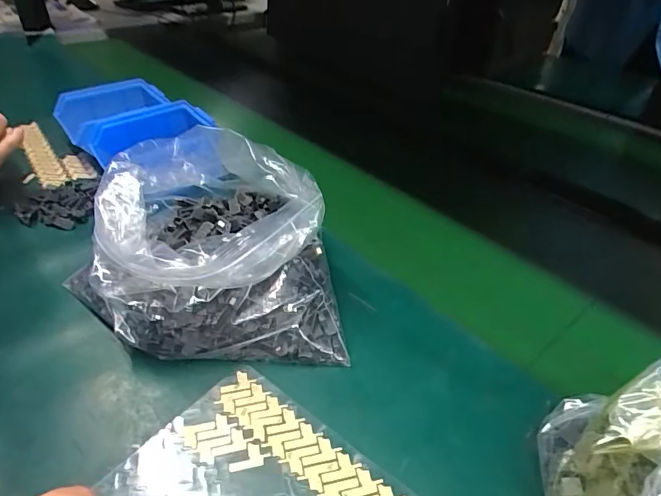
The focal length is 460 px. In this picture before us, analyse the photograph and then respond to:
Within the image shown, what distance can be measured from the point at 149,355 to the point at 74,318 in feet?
0.311

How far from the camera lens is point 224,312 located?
36.4cm

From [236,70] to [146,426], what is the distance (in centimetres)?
83.6

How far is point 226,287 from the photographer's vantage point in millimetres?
348

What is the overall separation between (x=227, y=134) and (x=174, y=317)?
176mm

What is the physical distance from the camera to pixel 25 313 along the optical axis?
408 mm

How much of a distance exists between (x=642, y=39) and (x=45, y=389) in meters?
1.504

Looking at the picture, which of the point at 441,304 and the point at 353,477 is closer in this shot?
the point at 353,477

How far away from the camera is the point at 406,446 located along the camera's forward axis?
308 mm

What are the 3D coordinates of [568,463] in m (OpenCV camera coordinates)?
(0.132, 0.120, 0.253)

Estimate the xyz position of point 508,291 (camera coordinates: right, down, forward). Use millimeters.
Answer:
(169, 42, 433)

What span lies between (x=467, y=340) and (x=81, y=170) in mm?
517

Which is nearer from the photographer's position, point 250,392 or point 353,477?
point 353,477

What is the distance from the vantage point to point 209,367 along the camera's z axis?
361 millimetres

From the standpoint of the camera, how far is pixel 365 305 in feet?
1.351

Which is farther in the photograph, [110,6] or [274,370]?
[110,6]

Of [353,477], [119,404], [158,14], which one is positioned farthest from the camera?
[158,14]

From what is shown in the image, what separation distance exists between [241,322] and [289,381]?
6.0cm

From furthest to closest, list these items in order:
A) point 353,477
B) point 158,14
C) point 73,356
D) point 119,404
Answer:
1. point 158,14
2. point 73,356
3. point 119,404
4. point 353,477

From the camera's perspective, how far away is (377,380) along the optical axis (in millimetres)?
357

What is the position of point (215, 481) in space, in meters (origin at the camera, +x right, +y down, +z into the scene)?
(-0.073, 0.149, 0.291)

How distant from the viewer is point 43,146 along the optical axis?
2.123ft

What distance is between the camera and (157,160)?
43.6 centimetres
